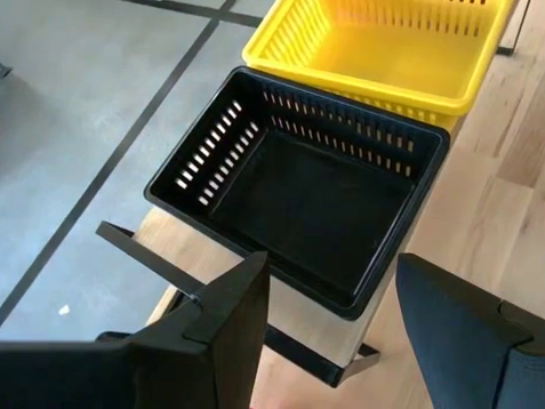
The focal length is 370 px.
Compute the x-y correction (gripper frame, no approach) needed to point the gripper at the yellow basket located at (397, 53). 63 millimetres to the right, then 71 millimetres up
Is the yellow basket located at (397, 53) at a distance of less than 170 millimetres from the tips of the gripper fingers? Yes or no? No
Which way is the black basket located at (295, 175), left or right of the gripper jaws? Left
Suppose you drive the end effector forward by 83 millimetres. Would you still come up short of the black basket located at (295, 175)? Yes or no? Yes
